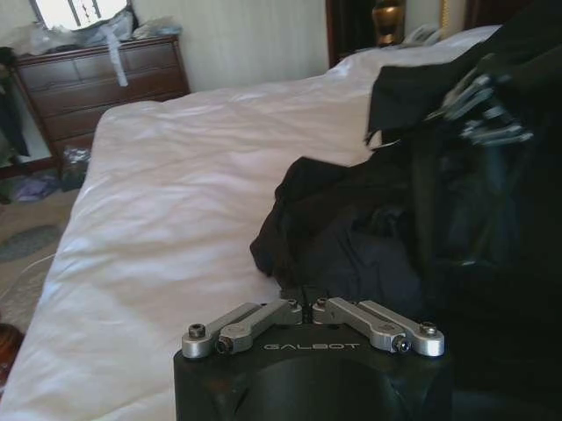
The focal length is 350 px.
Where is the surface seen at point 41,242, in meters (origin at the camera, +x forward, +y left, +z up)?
(1.851, 1.301, -0.147)

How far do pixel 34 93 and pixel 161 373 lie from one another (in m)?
2.964

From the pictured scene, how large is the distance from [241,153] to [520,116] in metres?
0.480

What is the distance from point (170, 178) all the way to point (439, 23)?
2.403 meters

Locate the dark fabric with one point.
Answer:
(369, 238)

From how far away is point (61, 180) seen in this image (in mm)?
2564

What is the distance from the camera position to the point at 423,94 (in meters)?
0.372

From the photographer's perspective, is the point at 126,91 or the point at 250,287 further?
the point at 126,91

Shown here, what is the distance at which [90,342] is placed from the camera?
308 millimetres

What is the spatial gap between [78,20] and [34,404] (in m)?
3.316

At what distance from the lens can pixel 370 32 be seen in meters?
3.480

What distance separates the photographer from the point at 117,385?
0.266m

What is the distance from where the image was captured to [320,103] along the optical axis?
108.5 cm

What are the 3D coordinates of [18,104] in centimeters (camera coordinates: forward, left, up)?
(268.1, 207.2, 86.6)

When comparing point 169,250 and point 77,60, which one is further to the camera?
point 77,60

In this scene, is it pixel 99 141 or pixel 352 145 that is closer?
pixel 352 145

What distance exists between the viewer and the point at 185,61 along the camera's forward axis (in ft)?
10.436

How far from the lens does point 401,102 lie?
38.1 cm
